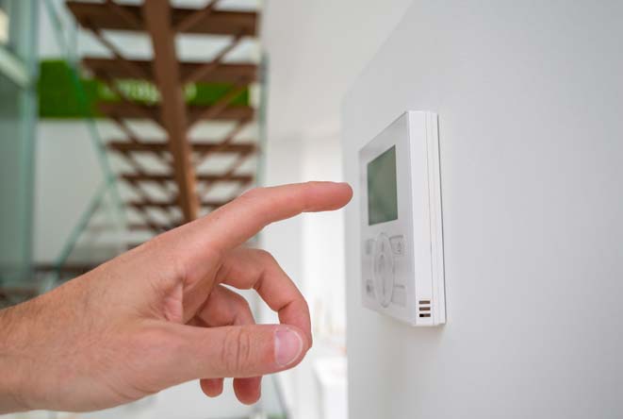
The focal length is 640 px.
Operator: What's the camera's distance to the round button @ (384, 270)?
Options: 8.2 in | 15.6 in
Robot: 15.6 in
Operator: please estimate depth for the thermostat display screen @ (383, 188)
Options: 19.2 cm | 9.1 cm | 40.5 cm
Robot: 40.5 cm
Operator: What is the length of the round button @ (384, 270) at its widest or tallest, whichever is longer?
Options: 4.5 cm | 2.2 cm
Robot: 4.5 cm
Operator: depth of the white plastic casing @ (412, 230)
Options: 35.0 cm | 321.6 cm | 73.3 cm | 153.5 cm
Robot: 35.0 cm
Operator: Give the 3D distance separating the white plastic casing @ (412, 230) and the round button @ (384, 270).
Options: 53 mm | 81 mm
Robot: 53 mm
